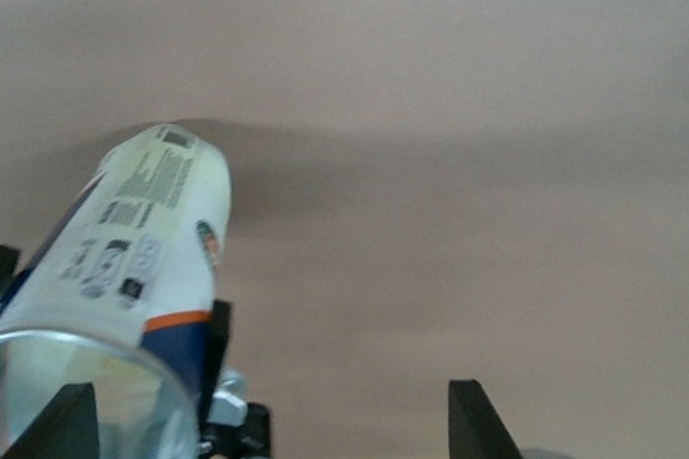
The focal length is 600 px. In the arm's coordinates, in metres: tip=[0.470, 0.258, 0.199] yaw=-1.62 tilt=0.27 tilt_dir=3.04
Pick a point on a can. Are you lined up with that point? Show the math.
Can: pixel (108, 309)
Where the gripper would land: (293, 148)
Error right in the image ~ -0.047 m
Error up in the image ~ 0.019 m (as if seen from straight overhead; perspective puts the point's pixel below the landing spot)
Image right, in the arm's axes = (cos(yaw), sin(yaw)) = (cos(-1.62), sin(-1.62)) = (-0.049, -0.999)
Image up, in the arm's axes = (-sin(yaw), cos(yaw)) = (0.999, -0.049)
Move = error right * image right + error up * image up = -0.047 * (-0.049, -0.999) + 0.019 * (0.999, -0.049) = (0.021, 0.046) m
Goal = tip + move = (0.470, 0.258) + (0.021, 0.046) = (0.491, 0.304) m
Length of the move = sqrt(0.021**2 + 0.046**2) = 0.051 m
Lined up (within 0.02 m)? 0.051 >= 0.02, so no
